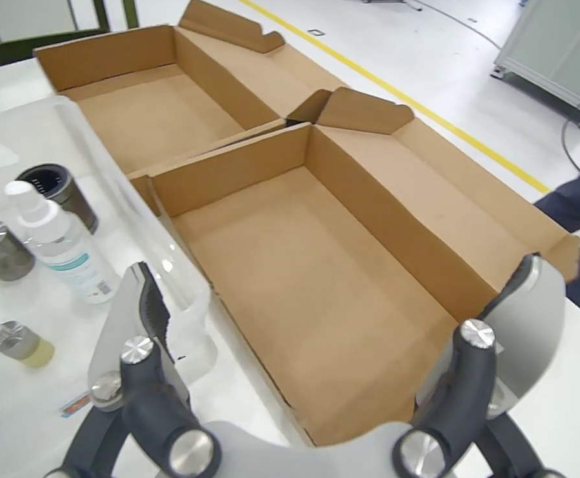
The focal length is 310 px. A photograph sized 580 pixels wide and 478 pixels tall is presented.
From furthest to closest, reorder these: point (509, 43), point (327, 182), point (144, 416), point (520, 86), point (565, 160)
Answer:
point (520, 86) → point (509, 43) → point (565, 160) → point (327, 182) → point (144, 416)

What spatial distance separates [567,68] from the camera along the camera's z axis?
1684 millimetres

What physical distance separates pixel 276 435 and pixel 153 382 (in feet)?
0.726

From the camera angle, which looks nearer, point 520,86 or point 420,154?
point 420,154

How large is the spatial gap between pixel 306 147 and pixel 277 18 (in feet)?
8.314

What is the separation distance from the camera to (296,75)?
62.6cm

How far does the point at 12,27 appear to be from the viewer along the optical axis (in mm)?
1520

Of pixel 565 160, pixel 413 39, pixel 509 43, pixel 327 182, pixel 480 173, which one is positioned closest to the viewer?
pixel 327 182

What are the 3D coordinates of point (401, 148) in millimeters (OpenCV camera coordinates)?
(181, -150, 493)

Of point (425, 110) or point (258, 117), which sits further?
point (425, 110)

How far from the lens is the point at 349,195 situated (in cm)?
39.7

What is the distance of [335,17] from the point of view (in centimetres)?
255.1

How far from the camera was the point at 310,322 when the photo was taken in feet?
1.029

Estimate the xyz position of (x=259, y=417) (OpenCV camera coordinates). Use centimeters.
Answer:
(-2.8, 15.4, 26.5)

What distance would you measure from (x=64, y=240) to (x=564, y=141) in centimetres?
247.7

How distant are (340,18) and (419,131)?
264.2 centimetres

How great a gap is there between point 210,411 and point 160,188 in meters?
0.224

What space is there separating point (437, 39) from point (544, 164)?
5.421 ft

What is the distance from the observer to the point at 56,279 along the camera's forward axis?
0.325 metres

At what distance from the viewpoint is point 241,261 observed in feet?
1.145

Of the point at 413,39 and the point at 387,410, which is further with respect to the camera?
the point at 413,39

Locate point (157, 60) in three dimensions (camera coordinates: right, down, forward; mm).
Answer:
(-234, -312, 554)

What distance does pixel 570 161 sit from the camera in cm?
159.6
